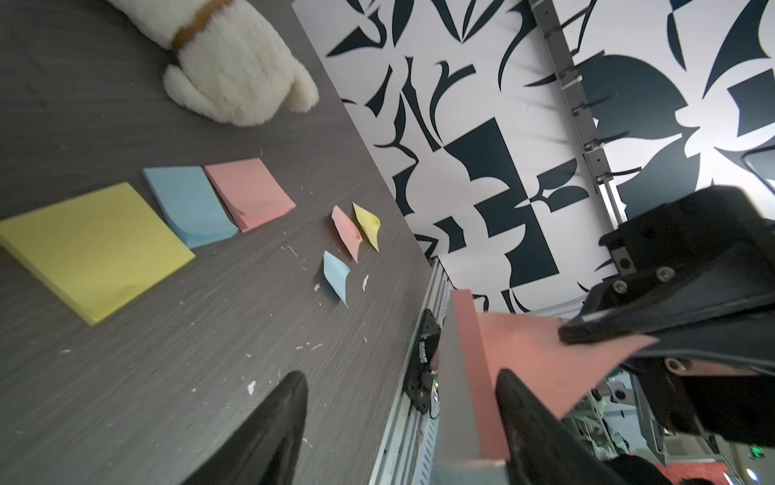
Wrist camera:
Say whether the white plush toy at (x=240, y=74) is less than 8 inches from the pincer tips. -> No
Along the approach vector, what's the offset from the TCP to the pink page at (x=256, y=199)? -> Looking down the gripper's axis, the fingertips are behind the pink page at (x=256, y=199) by 9.5 inches.
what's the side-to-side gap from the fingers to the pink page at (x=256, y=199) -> The off-center distance of the pink page at (x=256, y=199) from the gripper centerline is 6.4 inches left.
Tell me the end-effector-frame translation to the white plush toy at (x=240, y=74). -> In the end effector's own frame, reaching the white plush toy at (x=240, y=74) takes a move of 6.4 inches left, 3.9 inches up and 10.4 inches forward.
